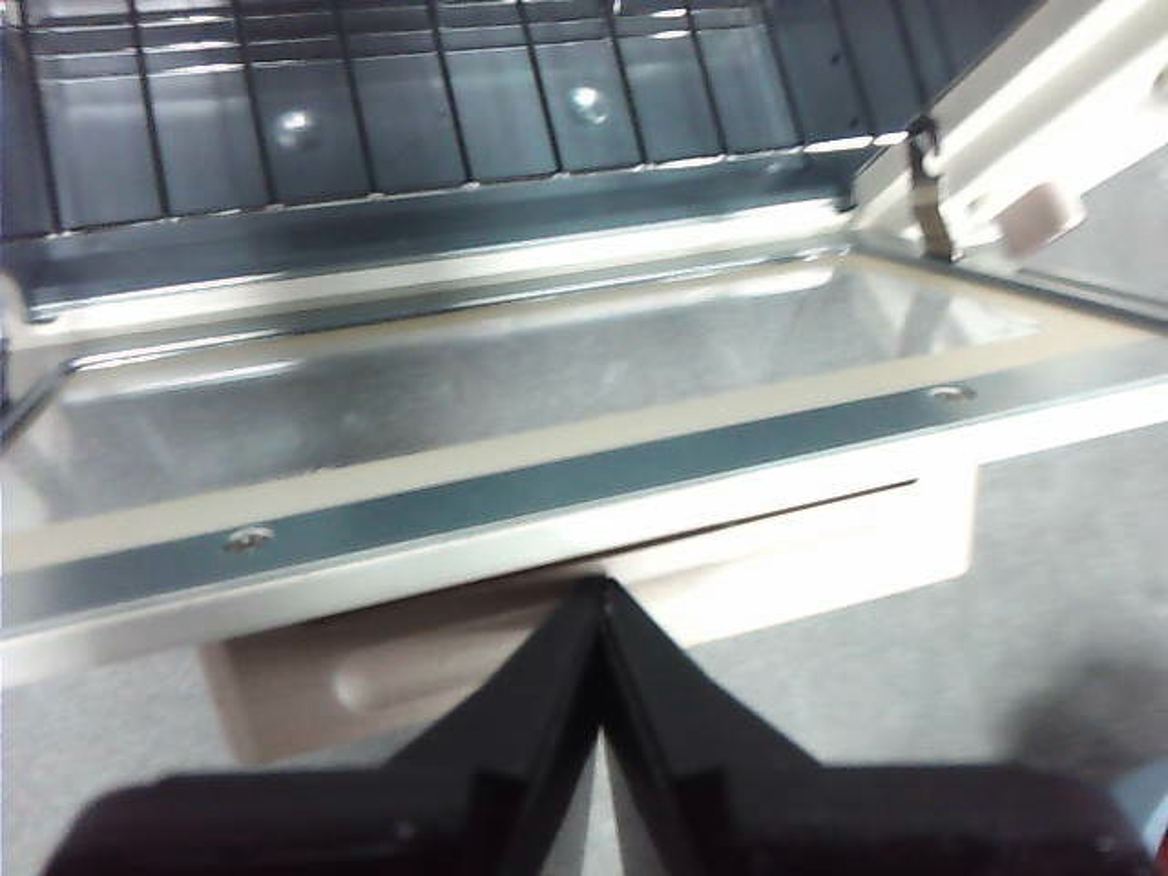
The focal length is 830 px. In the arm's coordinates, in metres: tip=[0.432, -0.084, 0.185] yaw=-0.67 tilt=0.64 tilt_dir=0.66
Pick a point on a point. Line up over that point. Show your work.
Point: pixel (599, 590)
Going straight down, the gripper lands at: (527, 648)
Error right in the picture ≈ -0.001 m
Error up in the picture ≈ 0.007 m
Picture right, in the arm's axes = (cos(yaw), sin(yaw)) = (cos(-0.67), sin(-0.67)) = (0.784, -0.621)
Picture up, in the arm's axes = (-sin(yaw), cos(yaw)) = (0.621, 0.784)
Move = error right · picture right + error up · picture up = -0.001 · (0.784, -0.621) + 0.007 · (0.621, 0.784) = (0.004, 0.006) m
Goal = tip + move = (0.432, -0.084) + (0.004, 0.006) = (0.436, -0.078) m
Distance to move = √(0.004² + 0.006²) = 0.007 m
Lined up before moving (within 0.02 m)? 0.007 < 0.02, so yes
